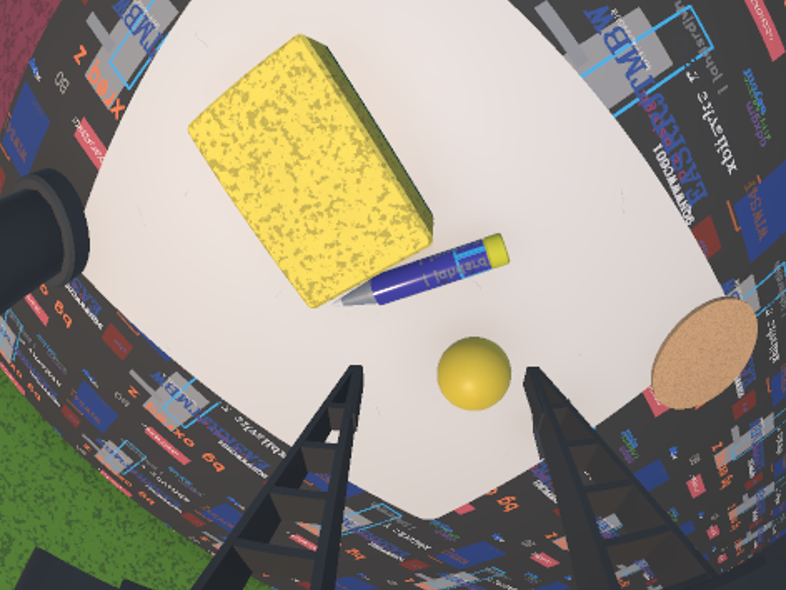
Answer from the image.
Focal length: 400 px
Q1. Would a move to the left bring the gripper in line with the sponge @ (x=312, y=172)? Answer yes or no.
A1. Yes.

Q2. Would the sponge @ (x=312, y=172) remain out ahead of the end effector after it moves 1 in forward? Answer yes or no.
A2. Yes.

Q3. Looking down from my wrist, is the ball off to my left? Answer yes or no.
A3. No.

